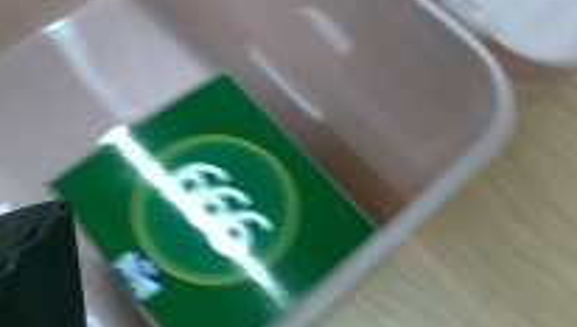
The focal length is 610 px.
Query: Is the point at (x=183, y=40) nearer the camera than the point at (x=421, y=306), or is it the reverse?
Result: the point at (x=421, y=306)
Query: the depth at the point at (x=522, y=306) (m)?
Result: approximately 0.277 m
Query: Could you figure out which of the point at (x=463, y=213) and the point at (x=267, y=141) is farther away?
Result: the point at (x=463, y=213)
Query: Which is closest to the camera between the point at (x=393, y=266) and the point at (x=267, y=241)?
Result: the point at (x=267, y=241)
